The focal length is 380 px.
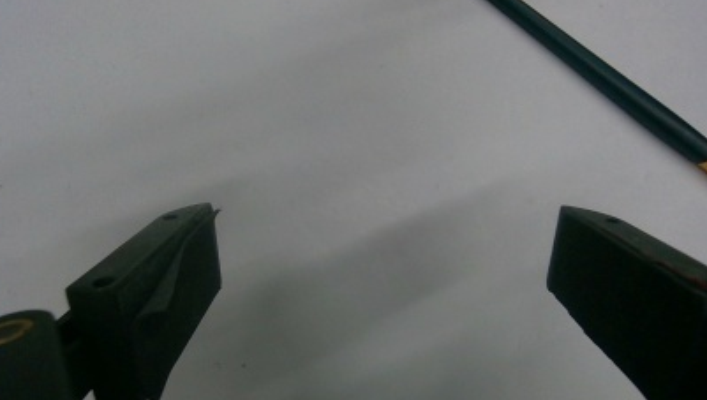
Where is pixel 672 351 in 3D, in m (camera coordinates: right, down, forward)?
(0.052, 0.025, 0.063)

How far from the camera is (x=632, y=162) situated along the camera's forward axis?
137mm

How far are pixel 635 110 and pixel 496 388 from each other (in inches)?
4.27

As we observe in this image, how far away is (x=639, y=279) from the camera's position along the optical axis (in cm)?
6.9

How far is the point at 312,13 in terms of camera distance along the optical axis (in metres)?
0.132

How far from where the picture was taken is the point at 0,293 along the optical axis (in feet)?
0.354

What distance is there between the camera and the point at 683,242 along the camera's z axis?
134mm

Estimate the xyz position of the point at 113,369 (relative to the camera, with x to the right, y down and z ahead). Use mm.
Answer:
(-38, 27, 59)

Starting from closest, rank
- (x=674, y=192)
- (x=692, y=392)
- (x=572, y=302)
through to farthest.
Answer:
(x=692, y=392)
(x=572, y=302)
(x=674, y=192)

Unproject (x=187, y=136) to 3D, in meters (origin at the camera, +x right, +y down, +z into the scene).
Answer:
(-0.053, -0.020, 0.121)

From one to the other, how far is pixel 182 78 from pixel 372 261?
8.6 centimetres

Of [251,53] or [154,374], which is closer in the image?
[154,374]

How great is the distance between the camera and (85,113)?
4.67 inches

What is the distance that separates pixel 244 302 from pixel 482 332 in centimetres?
7.6

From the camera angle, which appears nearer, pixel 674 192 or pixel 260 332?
pixel 260 332

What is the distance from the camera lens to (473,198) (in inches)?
5.07

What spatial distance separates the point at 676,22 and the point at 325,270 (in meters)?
0.161

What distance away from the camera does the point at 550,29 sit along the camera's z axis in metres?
0.137

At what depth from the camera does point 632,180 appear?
0.136 m

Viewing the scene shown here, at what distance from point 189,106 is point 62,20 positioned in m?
0.051

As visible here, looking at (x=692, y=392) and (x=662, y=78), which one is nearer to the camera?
(x=692, y=392)

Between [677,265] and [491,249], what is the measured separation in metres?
0.063

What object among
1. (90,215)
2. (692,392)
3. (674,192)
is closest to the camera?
(692,392)
